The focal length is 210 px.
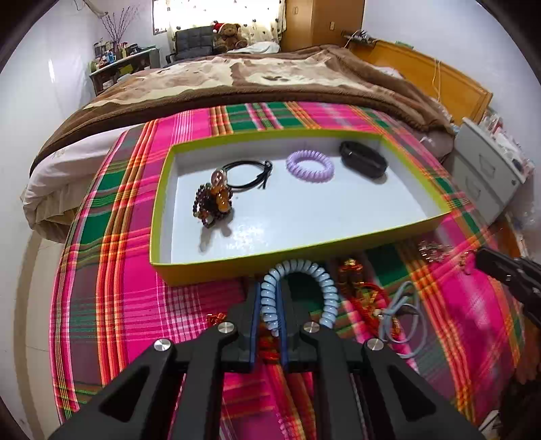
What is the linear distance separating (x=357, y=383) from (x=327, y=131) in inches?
10.05

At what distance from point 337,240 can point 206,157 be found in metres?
0.17

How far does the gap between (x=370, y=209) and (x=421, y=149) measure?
25.9 centimetres

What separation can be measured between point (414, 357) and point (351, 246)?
4.26 inches

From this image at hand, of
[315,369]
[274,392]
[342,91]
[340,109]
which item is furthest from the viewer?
[342,91]

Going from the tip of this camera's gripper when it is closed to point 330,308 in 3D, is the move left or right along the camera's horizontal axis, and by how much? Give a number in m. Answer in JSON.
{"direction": "right", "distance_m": 0.041}

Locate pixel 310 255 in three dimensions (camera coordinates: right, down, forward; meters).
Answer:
(0.030, 0.015, 0.140)

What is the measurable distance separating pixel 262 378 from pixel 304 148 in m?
0.24

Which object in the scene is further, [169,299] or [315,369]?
[169,299]

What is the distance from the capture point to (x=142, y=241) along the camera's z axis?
6.38 inches

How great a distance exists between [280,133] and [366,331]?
217 millimetres

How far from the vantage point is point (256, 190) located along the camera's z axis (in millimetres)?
199

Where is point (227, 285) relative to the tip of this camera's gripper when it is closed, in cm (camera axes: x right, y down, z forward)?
(-2.8, 0.3, 1.5)

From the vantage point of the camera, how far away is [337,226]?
0.587 feet

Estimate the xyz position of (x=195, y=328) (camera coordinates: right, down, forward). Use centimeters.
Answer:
(-4.9, 6.5, 12.6)

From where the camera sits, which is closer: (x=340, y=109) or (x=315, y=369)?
(x=315, y=369)

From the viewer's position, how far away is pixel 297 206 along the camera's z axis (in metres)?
0.19

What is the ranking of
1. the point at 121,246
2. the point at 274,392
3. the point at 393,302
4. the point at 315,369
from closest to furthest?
the point at 315,369, the point at 274,392, the point at 393,302, the point at 121,246

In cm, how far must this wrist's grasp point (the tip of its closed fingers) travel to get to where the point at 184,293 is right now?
6.1

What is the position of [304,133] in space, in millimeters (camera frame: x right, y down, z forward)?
(45, -120, 227)

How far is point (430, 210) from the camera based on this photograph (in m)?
0.19

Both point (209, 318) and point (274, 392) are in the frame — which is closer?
point (274, 392)

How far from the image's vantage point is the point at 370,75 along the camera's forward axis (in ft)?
2.78

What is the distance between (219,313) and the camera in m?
0.13

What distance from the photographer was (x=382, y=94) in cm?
52.7

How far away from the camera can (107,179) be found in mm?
211

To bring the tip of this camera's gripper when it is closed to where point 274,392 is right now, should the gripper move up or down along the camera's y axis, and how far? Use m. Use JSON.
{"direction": "down", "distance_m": 0.066}
